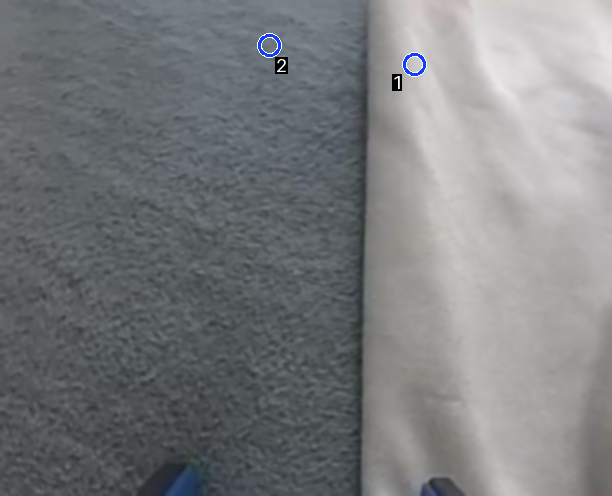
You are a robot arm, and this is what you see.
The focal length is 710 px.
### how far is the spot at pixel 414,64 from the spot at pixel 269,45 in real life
0.046 metres.

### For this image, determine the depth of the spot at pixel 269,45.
0.222 metres.

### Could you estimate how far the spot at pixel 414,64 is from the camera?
0.223 metres.

